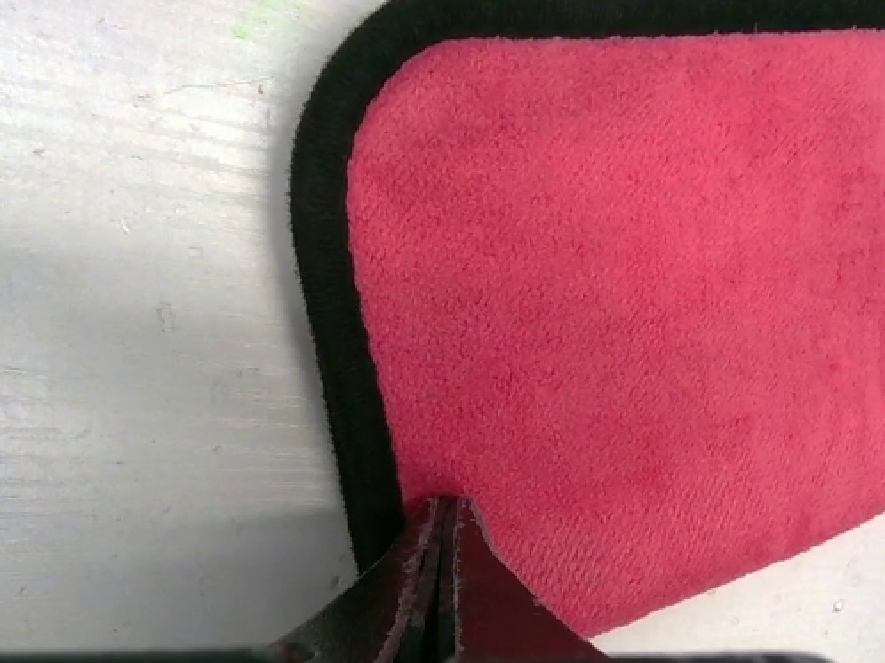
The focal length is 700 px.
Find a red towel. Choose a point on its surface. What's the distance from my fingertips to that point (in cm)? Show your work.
Where the fingertips would meet: pixel (449, 509), depth ≈ 14.8 cm
Red towel: pixel (702, 292), depth ≈ 16.1 cm
Ahead = object depth - fingertip depth = 16.1 - 14.8 = 1.3 cm
Right of the fingertips ≈ 5.8 cm
Down from the fingertips ≈ -4.8 cm
Straight-line distance = sqrt(ahead^2 + right^2 + down^2) = sqrt(1.3^2 + 5.8^2 + (-4.8)^2) = 7.6 cm
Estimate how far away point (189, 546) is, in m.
0.130
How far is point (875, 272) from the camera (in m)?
0.180
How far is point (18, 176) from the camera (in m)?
0.109
